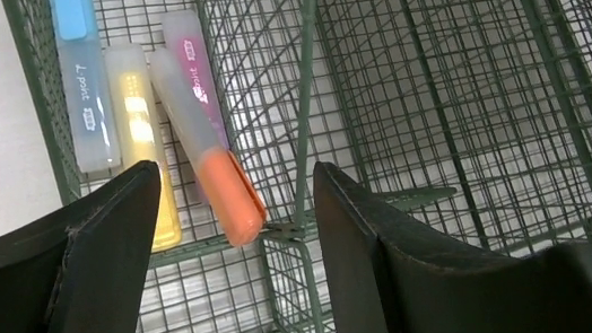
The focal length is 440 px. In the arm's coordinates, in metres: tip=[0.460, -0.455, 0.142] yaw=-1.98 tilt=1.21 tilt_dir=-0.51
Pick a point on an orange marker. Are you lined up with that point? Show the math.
Orange marker: at (238, 208)
Going straight down, the gripper lands at: (205, 195)
Gap right in the image ≈ 0.014 m
Gap up in the image ≈ -0.006 m
Image right, in the arm's axes = (cos(yaw), sin(yaw)) = (cos(-1.98), sin(-1.98)) = (-0.398, -0.917)
Image up, in the arm's axes = (-sin(yaw), cos(yaw)) = (0.917, -0.398)
Move = gap right * image right + gap up * image up = 0.014 * (-0.398, -0.917) + (-0.006) * (0.917, -0.398) = (-0.011, -0.010) m
Goal = tip + move = (0.460, -0.455) + (-0.011, -0.010) = (0.449, -0.465) m
Distance to move = sqrt((-0.011)^2 + (-0.010)^2) = 0.015 m
Lined up (within 0.02 m)? 0.015 < 0.02, so yes
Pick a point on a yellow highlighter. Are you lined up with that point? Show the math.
Yellow highlighter: at (130, 87)
Going straight down, the gripper lands at: (205, 195)
Gap right in the image ≈ -0.040 m
Gap up in the image ≈ 0.064 m
Image right, in the arm's axes = (cos(yaw), sin(yaw)) = (cos(-1.98), sin(-1.98)) = (-0.398, -0.917)
Image up, in the arm's axes = (-sin(yaw), cos(yaw)) = (0.917, -0.398)
Move = gap right * image right + gap up * image up = -0.040 * (-0.398, -0.917) + 0.064 * (0.917, -0.398) = (0.075, 0.011) m
Goal = tip + move = (0.460, -0.455) + (0.075, 0.011) = (0.535, -0.444) m
Distance to move = sqrt(0.075^2 + 0.011^2) = 0.076 m
Lined up (within 0.02 m)? 0.076 >= 0.02, so no
